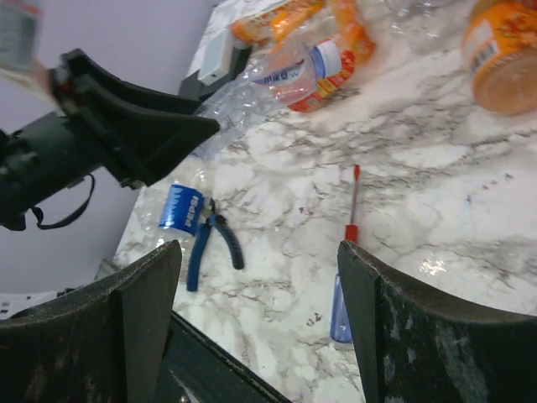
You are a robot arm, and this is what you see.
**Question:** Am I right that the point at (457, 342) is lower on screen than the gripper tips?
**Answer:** yes

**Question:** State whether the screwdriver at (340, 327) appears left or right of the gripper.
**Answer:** right

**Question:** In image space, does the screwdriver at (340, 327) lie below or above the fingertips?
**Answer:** below

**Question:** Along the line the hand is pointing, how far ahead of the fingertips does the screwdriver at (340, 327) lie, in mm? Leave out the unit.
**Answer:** 35

